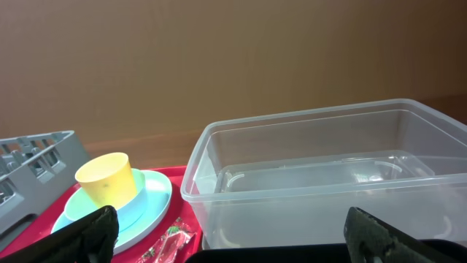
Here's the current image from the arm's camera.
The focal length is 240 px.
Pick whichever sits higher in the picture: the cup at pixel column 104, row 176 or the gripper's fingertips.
the cup at pixel column 104, row 176

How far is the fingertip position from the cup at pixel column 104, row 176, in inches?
11.2 inches

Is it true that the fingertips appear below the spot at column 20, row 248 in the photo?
no

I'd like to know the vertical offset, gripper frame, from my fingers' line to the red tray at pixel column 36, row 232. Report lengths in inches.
down by 9.2 inches

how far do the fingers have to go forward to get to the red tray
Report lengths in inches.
7.9 inches

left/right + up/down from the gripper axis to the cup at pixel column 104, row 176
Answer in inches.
left by 6.8 inches, down by 4.6 inches

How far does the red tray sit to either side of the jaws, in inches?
left by 12.4 inches

